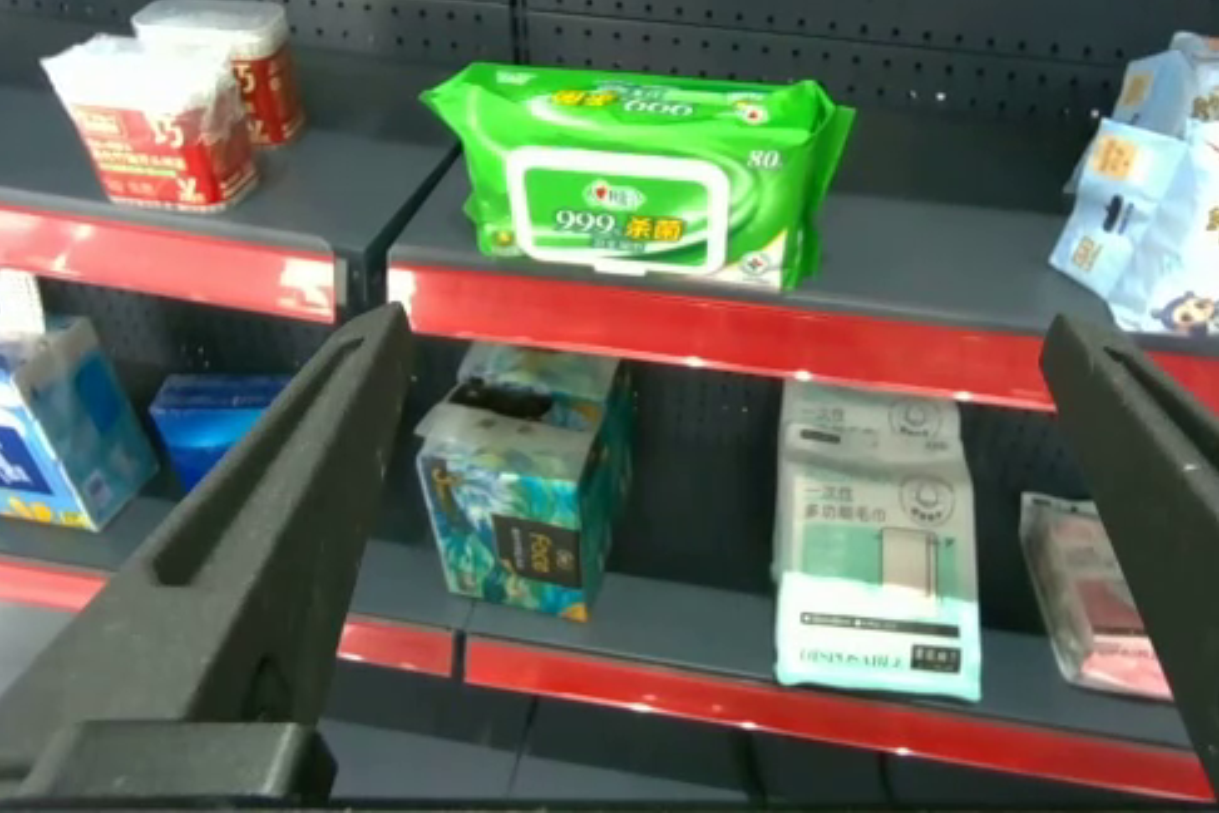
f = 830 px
direction to move the shelved wipes pack at 876,573 to reach the green wipes pack at 648,174, left or right: left
Vertical direction in the photo, the green wipes pack at 648,174 to the shelved wipes pack at 876,573: down.
Pushing the green wipes pack at 648,174 to the shelved wipes pack at 876,573 moves it, in depth from the camera, farther
